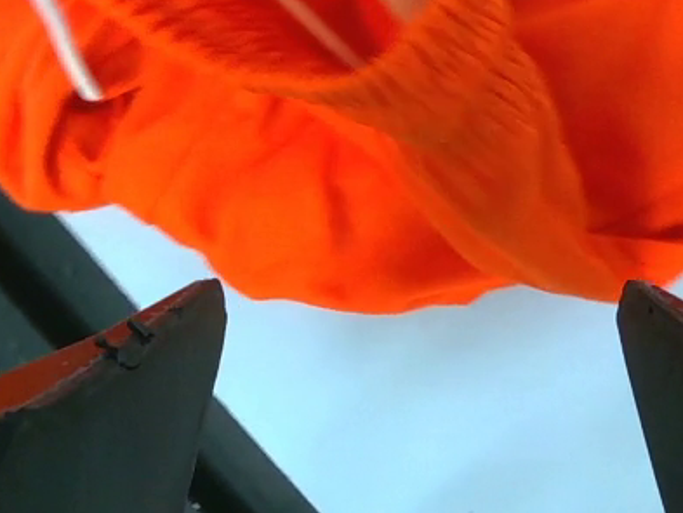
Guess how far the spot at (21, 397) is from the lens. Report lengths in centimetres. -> The camera is separated from the spot at (21, 397) by 9.1 centimetres.
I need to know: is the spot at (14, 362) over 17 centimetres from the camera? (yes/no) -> yes
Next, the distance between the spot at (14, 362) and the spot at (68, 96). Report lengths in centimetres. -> In the real scene, the spot at (14, 362) and the spot at (68, 96) are separated by 13.3 centimetres, point to point.
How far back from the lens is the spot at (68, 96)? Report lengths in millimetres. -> The depth of the spot at (68, 96) is 264 millimetres.
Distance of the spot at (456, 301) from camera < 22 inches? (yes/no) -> yes
